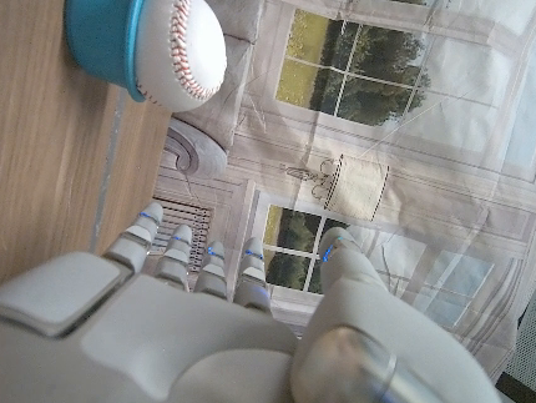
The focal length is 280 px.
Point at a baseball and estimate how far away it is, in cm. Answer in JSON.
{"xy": [180, 33], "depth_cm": 16.6}
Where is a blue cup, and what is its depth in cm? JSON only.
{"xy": [102, 15], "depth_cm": 16.6}
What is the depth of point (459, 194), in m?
0.57
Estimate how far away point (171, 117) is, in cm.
54.9
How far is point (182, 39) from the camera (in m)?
0.17
